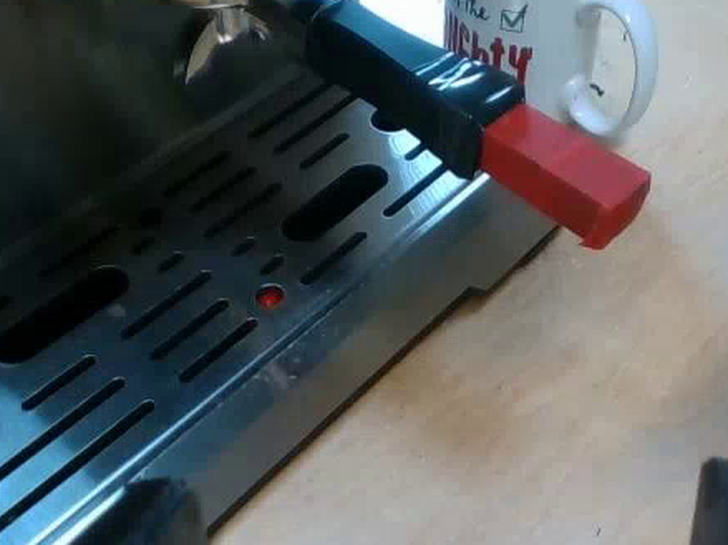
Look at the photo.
How big is the depth gap between the point at <466, 242> and the point at <163, 385> in centimeters? Roughly is fine.
=> 6cm
What's the depth to the point at <725, 116> in centimeters? Roughly is fine.
=> 54cm
Based on this photo, what's the distance between the point at <690, 103> and the point at <249, 434> in centimeters? Roughly is fine.
=> 33cm
Can you see whether the point at <485, 151> or the point at <242, 163> is farther from the camera?
=> the point at <242, 163>
How far is the point at <690, 103> from me, looking through this camera in centimeters? Roughly is fine.
=> 55cm
distance from camera to the point at <249, 434> in centimeters? Roughly is fine.
=> 35cm
In the actual world, the point at <163, 385> is how far from the point at <485, 151> in centimeters? Roughly is fine.
=> 14cm
